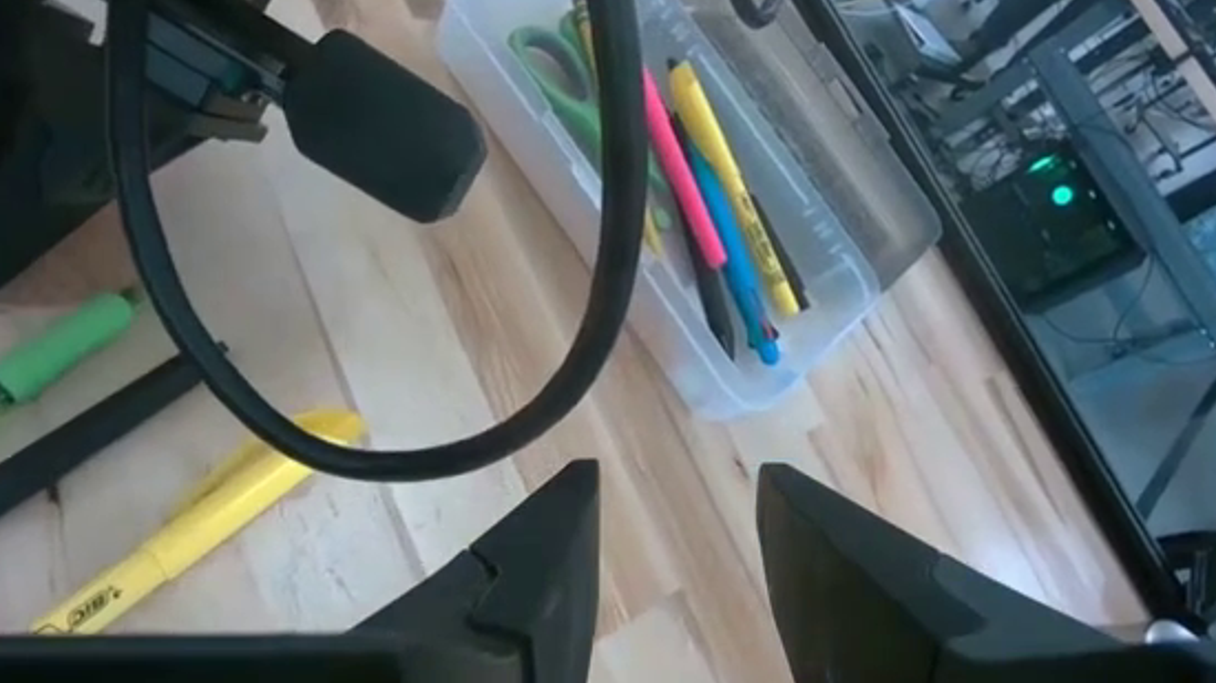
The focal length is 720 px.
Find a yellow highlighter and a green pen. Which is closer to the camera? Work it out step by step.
Yellow highlighter: pixel (688, 96), depth ≈ 35.1 cm
Green pen: pixel (9, 383), depth ≈ 16.5 cm
Compare the depths: 16.5 < 35.1
Closer to the camera: green pen
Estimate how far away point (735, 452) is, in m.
0.309
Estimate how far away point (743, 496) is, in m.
0.302
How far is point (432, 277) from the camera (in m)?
0.257
